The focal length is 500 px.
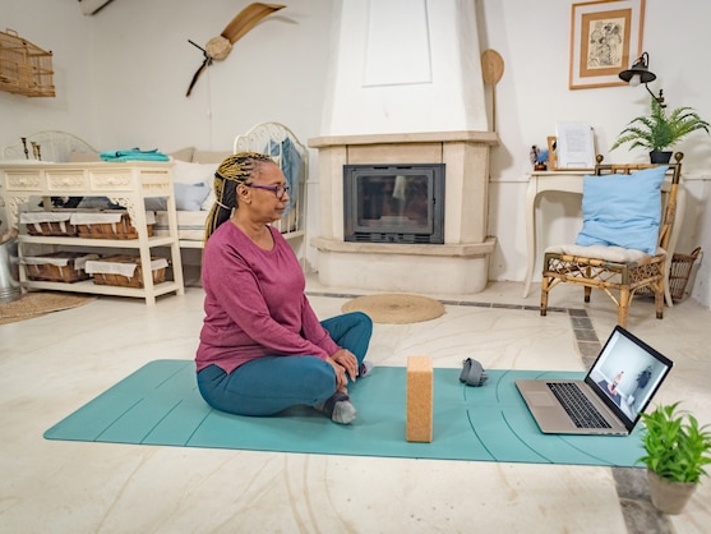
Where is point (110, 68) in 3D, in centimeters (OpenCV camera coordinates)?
(-231, -187, 477)

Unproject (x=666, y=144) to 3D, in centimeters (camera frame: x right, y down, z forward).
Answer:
(198, -78, 316)

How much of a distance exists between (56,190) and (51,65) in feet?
5.40

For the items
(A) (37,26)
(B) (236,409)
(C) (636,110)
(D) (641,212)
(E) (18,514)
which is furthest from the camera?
(A) (37,26)

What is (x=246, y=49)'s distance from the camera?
4.34 metres

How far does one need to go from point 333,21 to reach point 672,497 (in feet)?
12.1

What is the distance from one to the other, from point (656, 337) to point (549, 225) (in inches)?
58.2

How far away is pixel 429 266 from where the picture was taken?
3642 mm

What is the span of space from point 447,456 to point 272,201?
39.0 inches

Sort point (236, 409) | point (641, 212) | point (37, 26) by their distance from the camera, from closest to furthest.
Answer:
point (236, 409) < point (641, 212) < point (37, 26)

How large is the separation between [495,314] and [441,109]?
58.3 inches

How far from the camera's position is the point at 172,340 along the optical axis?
2665mm

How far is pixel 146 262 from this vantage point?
11.0 ft

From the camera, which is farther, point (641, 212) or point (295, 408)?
point (641, 212)

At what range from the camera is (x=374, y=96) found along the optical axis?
3.61 m

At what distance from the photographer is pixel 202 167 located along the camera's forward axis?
4163 mm

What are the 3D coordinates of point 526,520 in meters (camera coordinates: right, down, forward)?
(0.43, 0.63, 1.24)

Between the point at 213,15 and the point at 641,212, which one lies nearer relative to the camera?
the point at 641,212

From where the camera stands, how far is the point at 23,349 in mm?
2562

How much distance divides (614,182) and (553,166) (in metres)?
0.63

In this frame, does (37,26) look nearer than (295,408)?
No

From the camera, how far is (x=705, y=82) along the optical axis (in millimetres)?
3353

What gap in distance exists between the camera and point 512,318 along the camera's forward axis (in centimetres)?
297
